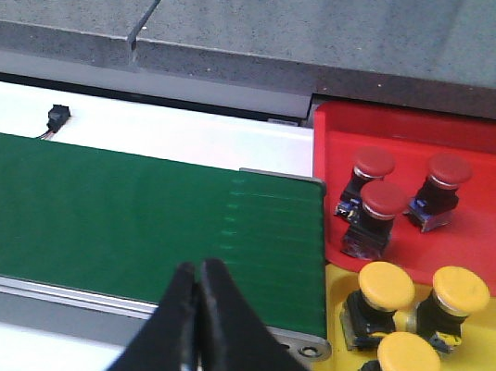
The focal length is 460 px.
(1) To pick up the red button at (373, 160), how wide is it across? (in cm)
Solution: 4 centimeters
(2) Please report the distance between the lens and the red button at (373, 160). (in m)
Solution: 0.42 meters
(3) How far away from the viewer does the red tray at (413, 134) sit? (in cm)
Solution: 56 centimeters
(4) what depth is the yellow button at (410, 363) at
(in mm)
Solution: 284 millimeters
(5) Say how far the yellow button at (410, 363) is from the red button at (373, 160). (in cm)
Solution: 19 centimeters
